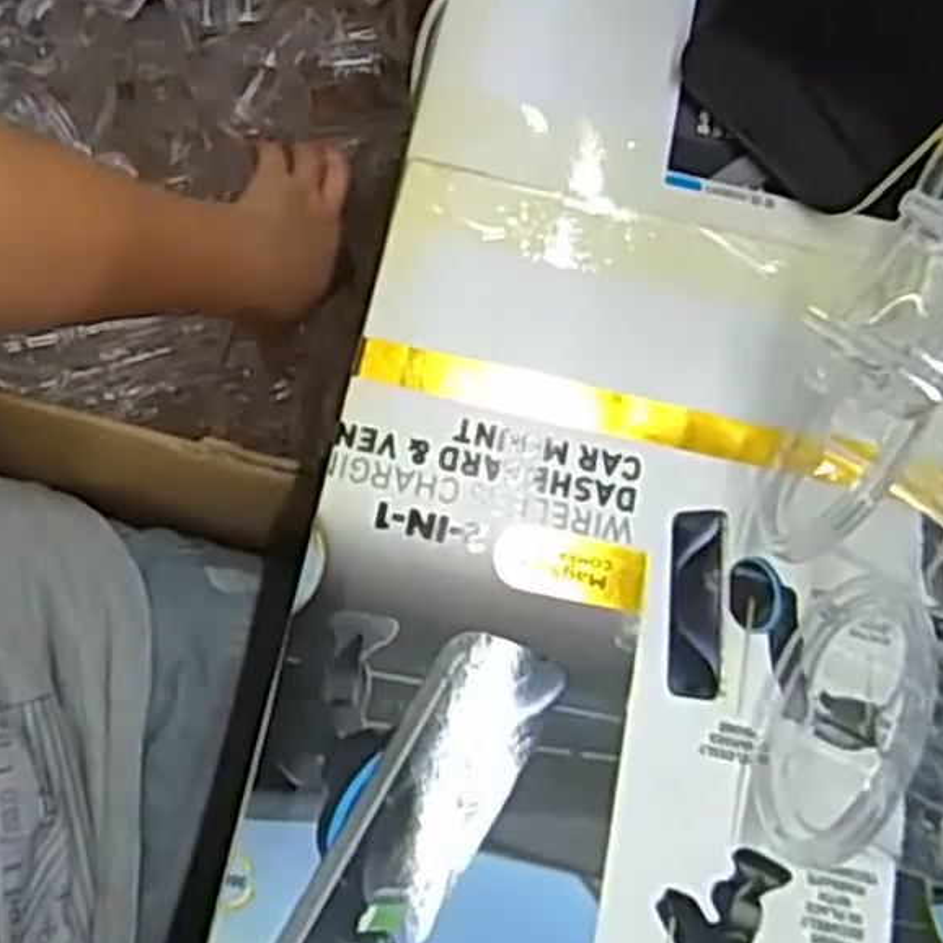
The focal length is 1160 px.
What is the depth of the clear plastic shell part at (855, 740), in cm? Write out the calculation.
Endpoints: (885, 576), (802, 868)
True span ~ 8.1 cm
Apparent span = sqrt((885 - 802)**2 + (868 - 576)**2) = 304 px
Depth = focal length * true span / apparent span = 1160 * 8.1 / 304 = 30.9 cm
